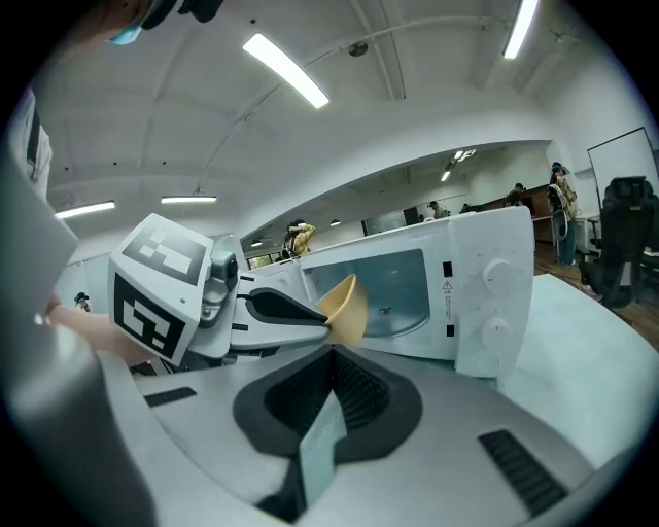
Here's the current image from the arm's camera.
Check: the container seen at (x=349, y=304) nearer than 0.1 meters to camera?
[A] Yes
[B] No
B
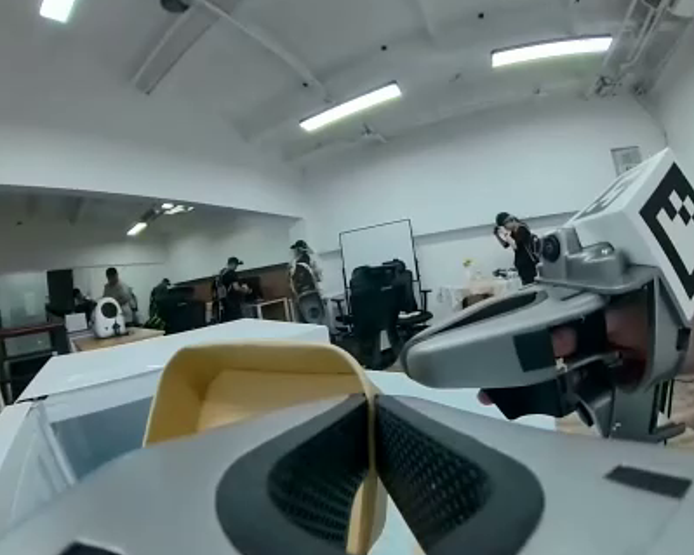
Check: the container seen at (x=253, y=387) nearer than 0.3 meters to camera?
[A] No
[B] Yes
B
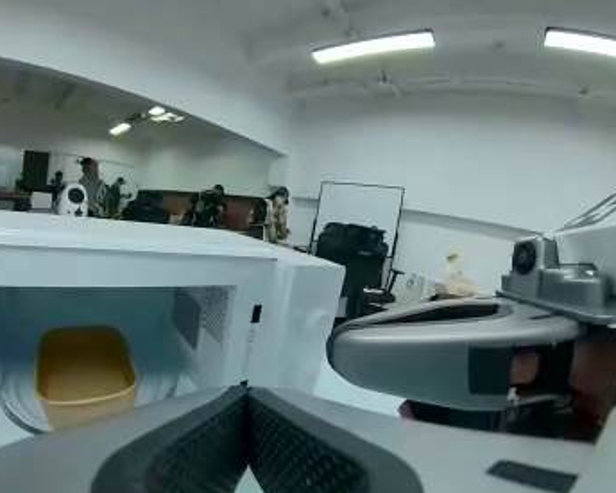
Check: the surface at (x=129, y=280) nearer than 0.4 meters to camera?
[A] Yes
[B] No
A
